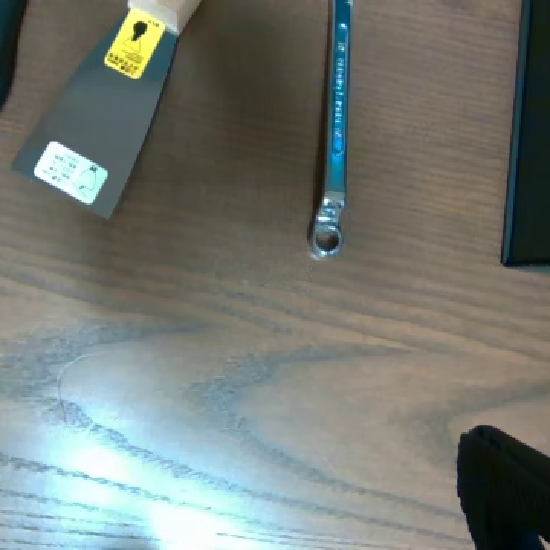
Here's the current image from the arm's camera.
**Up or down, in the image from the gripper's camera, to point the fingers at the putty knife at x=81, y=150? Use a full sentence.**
In this camera frame, the fingers aim at the putty knife at x=81, y=150 once they move up.

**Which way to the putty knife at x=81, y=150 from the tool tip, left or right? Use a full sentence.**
From the hand's current position, the putty knife at x=81, y=150 is to the left.

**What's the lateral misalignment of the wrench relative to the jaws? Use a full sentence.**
Relative to the jaws, the side-to-side position of the wrench is 52 millimetres to the right.

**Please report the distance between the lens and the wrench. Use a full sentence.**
The wrench lies at roughly 242 millimetres from the camera.

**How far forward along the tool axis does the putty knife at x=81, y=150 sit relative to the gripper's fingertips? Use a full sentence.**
For the fingertips to be even with the putty knife at x=81, y=150, the arm must advance 159 millimetres.

